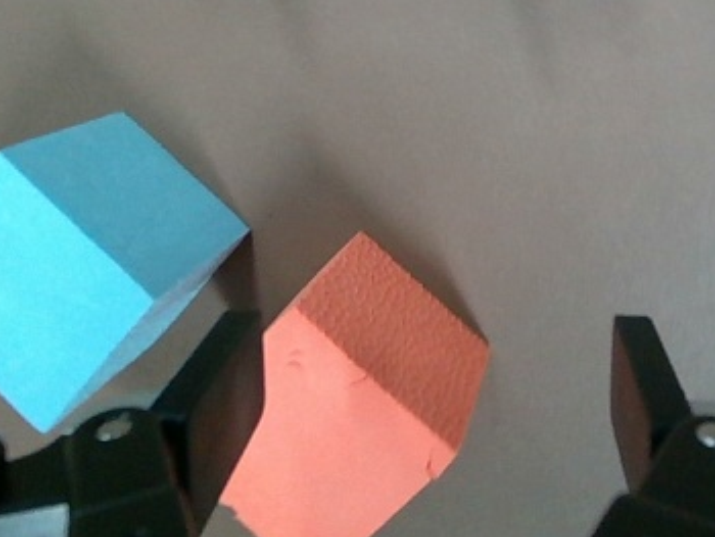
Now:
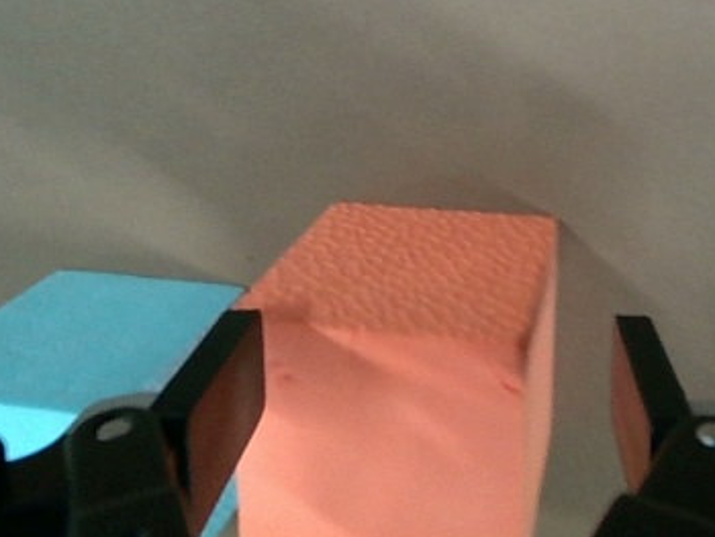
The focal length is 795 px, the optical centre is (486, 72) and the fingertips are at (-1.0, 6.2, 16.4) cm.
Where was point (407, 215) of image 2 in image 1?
[404, 279]
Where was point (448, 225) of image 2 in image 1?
[427, 310]
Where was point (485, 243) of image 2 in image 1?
[448, 343]
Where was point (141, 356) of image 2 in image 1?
[177, 252]
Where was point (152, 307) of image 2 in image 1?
[186, 204]
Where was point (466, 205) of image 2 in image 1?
[442, 295]
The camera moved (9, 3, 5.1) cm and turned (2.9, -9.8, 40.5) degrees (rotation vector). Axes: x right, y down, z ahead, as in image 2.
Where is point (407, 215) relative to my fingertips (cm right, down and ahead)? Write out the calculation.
Same point in image 1: (404, 279)
Lens distortion: small
Without the rotation = (404, 279) rotated by (-2.9, 9.8, -40.5) degrees = (701, 279)
Shift in x = 701 − 407 = 294 px
Pixels from centre = 701 − 486 = 215 px
Depth = (focal length × move right − pixels from centre × move ahead) ÷ shift = (795 × 9 − 215 × 5.1) ÷ 294 = (7155 − 1096.5) ÷ 294 = 6058.5 ÷ 294 = 20.6 cm
Right of the camera = (x − centre x) × depth ÷ focal length = (407 − 486) × 20.6 ÷ 795 = -2.0 cm
Down from the camera = (y − centre y) × depth ÷ focal length = (215 − 72) × 20.6 ÷ 795 = 3.7 cm
From the fingertips = (right, down, depth) − fingertips = (-2.0, 3.7, 20.6) − (-1.0, 6.2, 16.4) = (-1.0, -2.5, 4.2) cm
Between the fingers? no
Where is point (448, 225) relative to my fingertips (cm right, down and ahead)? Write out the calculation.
Same point in image 1: (427, 310)
Lens distortion: small
Without the rotation = (427, 310) rotated by (-2.9, 9.8, -40.5) degrees = (742, 290)
Shift in x = 742 − 448 = 294 px
Pixels from centre = 742 − 486 = 256 px
Depth = (focal length × move right − pixels from centre × move ahead) ÷ shift = (795 × 9 − 256 × 5.1) ÷ 294 = (7155 − 1305.6) ÷ 294 = 5849.4 ÷ 294 = 19.9 cm
Right of the camera = (x − centre x) × depth ÷ focal length = (448 − 486) × 19.9 ÷ 795 = -1.0 cm
Down from the camera = (y − centre y) × depth ÷ focal length = (225 − 72) × 19.9 ÷ 795 = 3.8 cm
From the fingertips = (right, down, depth) − fingertips = (-1.0, 3.8, 19.9) − (-1.0, 6.2, 16.4) = (0.0, -2.4, 3.5) cm
Between the fingers? no
